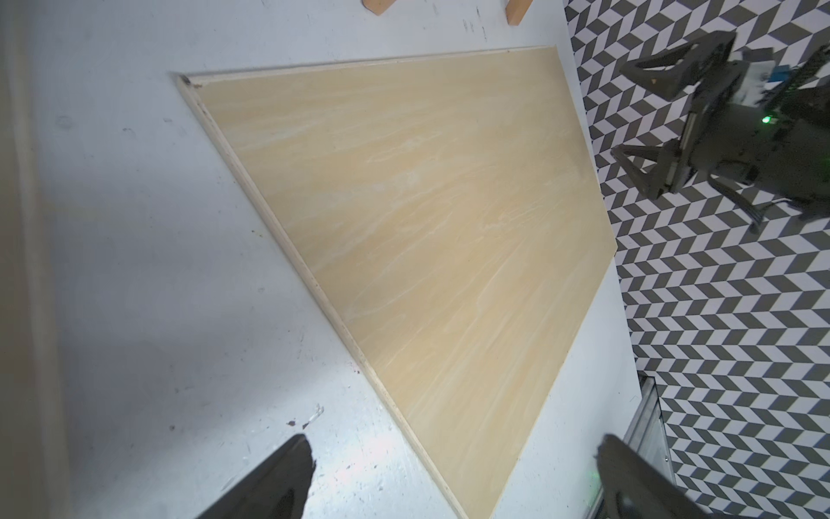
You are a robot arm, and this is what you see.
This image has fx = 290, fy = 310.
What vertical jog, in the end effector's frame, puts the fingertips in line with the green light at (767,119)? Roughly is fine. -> Shift 0.09 meters up.
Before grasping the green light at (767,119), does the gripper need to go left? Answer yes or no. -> no
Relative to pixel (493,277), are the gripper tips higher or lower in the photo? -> The gripper tips are lower in the photo.
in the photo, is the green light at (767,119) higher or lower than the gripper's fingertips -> In the photo, the green light at (767,119) appears higher than the gripper's fingertips.
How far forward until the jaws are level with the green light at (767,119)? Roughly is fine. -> Around 0.21 meters forward.
